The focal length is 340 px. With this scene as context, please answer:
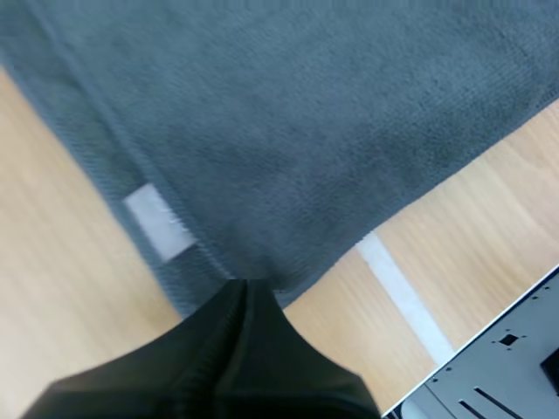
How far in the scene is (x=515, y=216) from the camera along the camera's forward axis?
176 millimetres

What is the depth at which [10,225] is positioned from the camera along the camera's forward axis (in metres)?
0.143

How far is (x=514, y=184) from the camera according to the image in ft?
0.579

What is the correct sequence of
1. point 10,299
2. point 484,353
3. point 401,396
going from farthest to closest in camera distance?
1. point 484,353
2. point 401,396
3. point 10,299

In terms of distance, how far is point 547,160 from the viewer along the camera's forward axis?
180 mm

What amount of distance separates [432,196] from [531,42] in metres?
0.091

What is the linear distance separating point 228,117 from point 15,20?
0.326 feet

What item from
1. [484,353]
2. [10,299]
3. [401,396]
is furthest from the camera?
[484,353]

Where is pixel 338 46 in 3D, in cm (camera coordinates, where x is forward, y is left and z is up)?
(16.0, -2.6, 7.5)

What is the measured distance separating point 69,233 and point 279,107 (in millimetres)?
107

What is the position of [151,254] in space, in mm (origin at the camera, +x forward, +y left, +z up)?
(145, 57, -21)

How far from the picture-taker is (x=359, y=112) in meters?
0.163

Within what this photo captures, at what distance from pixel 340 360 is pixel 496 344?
2.354 ft

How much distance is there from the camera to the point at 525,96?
0.549 feet

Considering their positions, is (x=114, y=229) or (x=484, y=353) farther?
(x=484, y=353)

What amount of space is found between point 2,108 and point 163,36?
0.076m

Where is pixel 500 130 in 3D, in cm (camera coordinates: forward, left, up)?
(16.8, -10.7, 3.7)

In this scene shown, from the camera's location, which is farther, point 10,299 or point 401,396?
point 401,396

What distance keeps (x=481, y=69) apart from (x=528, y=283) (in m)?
0.112

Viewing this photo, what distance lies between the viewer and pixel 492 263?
17.3 cm

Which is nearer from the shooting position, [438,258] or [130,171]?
[130,171]

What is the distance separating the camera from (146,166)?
0.477 feet

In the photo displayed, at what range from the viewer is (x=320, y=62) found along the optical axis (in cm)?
15.8
